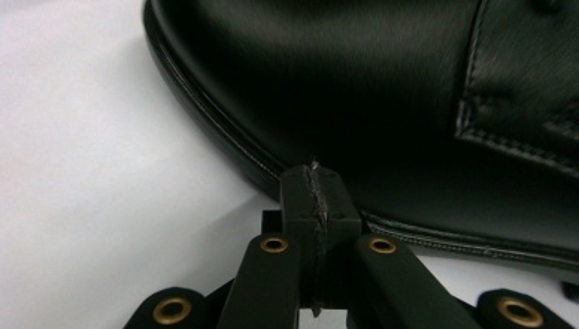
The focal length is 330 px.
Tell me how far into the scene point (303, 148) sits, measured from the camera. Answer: The depth is 0.120 m.
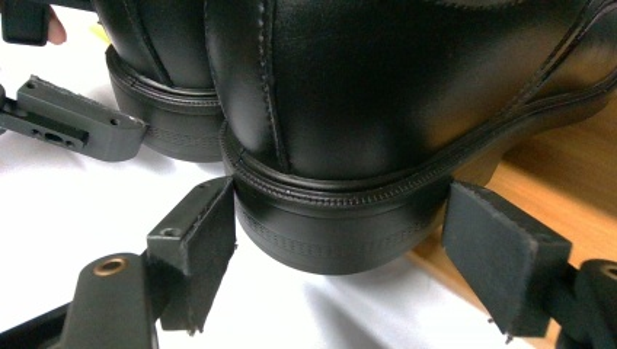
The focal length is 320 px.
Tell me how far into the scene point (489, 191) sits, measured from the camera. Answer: The depth is 0.085 m.
